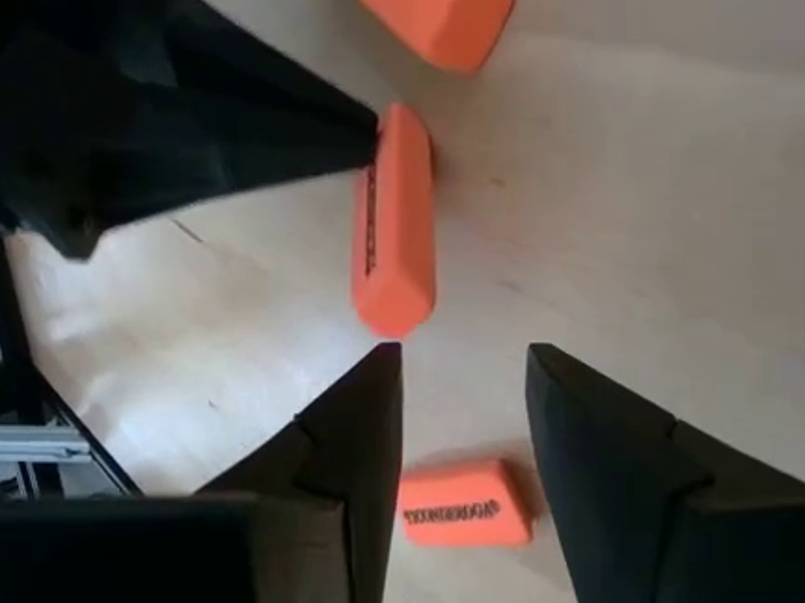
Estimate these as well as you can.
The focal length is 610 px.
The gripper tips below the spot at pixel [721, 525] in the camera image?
No.
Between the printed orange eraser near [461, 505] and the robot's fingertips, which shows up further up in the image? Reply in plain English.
In the image, the robot's fingertips appear further up.
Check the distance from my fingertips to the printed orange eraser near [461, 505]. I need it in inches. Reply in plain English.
Approximately 3.0 inches.
